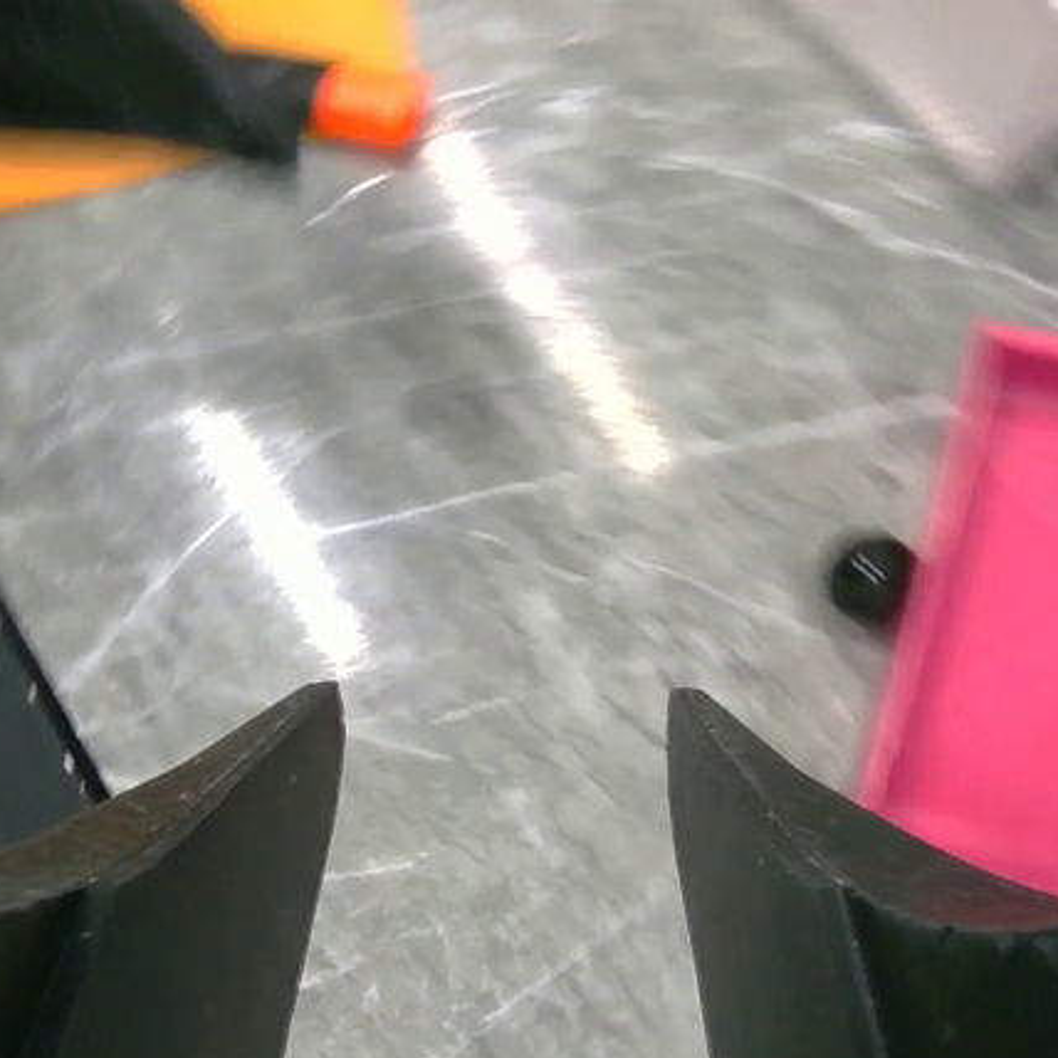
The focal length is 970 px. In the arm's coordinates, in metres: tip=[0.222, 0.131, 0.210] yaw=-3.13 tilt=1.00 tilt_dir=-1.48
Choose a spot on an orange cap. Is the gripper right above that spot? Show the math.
Orange cap: at (374, 110)
Going straight down, the gripper lands at: (593, 706)
Gap right in the image ≈ -0.080 m
Gap up in the image ≈ 0.221 m
Image right, in the arm's axes = (cos(yaw), sin(yaw)) = (cos(-3.13), sin(-3.13)) = (-1.000, -0.012)
Image up, in the arm's axes = (-sin(yaw), cos(yaw)) = (0.012, -1.000)
Move = gap right × image right + gap up × image up = -0.080 × (-1.000, -0.012) + 0.221 × (0.012, -1.000) = (0.083, -0.220) m
New position = tip + move = (0.222, 0.131) + (0.083, -0.220) = (0.305, -0.089) m
Distance to move = √(0.083² + (-0.220)²) = 0.235 m
Lined up (within 0.02 m)? 0.235 ≥ 0.02, so no
